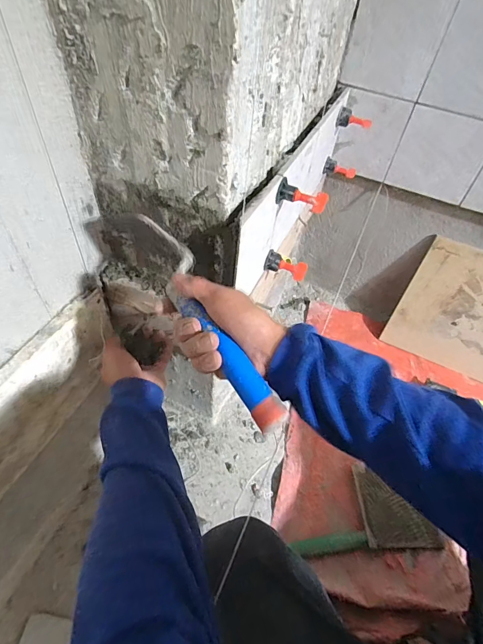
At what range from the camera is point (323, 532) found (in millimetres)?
682

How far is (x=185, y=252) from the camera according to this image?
391 millimetres

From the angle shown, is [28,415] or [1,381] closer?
[1,381]

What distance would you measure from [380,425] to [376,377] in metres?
0.037

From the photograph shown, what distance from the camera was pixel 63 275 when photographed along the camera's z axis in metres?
0.453

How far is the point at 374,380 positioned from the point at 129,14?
1.129 feet

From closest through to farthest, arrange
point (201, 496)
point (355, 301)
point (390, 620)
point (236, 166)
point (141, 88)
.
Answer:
point (141, 88)
point (236, 166)
point (390, 620)
point (201, 496)
point (355, 301)

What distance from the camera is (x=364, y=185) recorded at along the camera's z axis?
30.24 inches

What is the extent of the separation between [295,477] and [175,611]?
498mm

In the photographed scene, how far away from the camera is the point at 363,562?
64.0 cm

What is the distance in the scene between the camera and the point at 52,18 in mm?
311

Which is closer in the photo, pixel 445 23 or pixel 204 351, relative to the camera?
pixel 204 351

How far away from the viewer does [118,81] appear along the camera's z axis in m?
0.330

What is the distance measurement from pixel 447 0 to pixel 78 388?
768 mm

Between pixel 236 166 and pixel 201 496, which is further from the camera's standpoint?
pixel 201 496

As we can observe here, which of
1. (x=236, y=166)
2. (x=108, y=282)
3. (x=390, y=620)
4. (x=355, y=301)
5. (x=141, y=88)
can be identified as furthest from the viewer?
(x=355, y=301)

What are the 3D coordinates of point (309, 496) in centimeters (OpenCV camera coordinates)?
(13.1, 33.7, 71.2)

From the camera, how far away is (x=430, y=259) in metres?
0.823

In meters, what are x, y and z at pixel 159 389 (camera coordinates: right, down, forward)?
(-0.101, 0.082, 0.451)

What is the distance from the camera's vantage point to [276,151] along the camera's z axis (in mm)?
452

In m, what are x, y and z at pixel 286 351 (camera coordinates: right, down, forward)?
(0.039, 0.025, 0.318)

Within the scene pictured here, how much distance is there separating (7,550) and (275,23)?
75.4 centimetres

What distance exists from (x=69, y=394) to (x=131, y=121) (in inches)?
14.34
